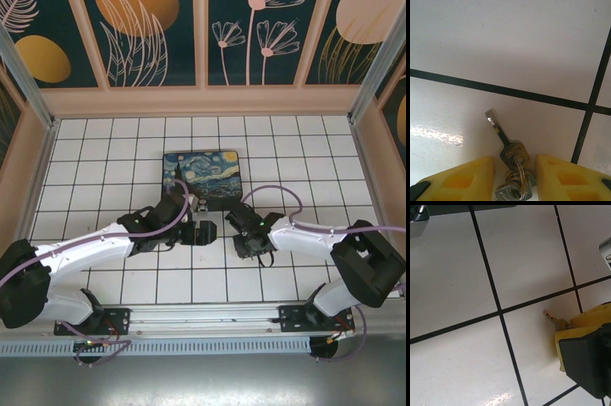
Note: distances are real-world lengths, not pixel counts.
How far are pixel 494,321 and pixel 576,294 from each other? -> 4.2 inches
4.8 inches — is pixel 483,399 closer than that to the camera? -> Nope
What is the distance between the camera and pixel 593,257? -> 11.3 inches
